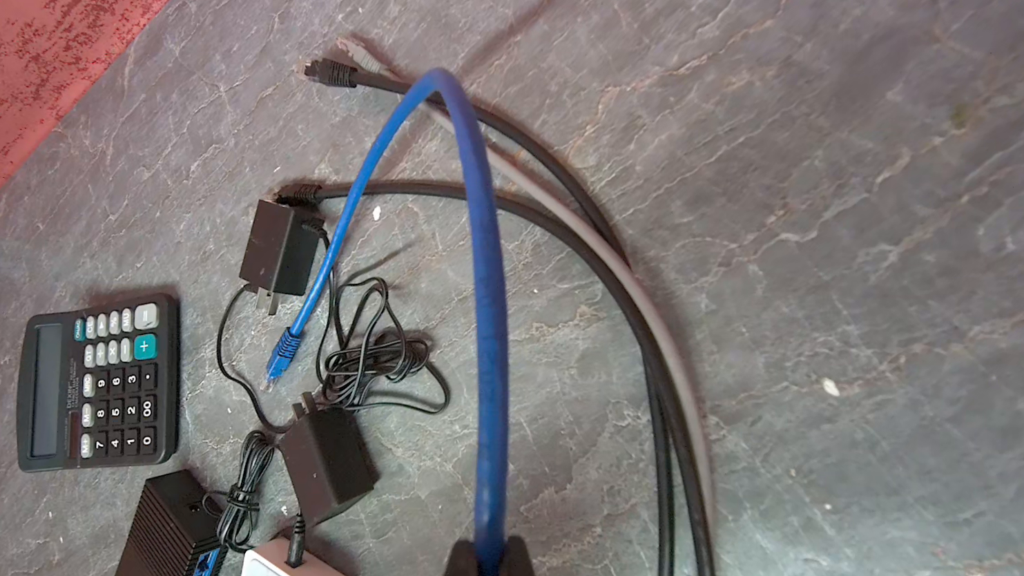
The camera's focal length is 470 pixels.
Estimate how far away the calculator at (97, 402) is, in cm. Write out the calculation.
Real size ≈ 11.8 cm
Edge pixels: (95, 307), (100, 466)
Apparent size = √((100 - 95)² + (466 - 307)²) = 159 px
Distance = focal length × real size / apparent size = 470 × 11.8 / 159 = 34.9 cm
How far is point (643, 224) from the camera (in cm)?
20.8
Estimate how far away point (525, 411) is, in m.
0.225
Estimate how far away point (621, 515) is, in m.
0.201
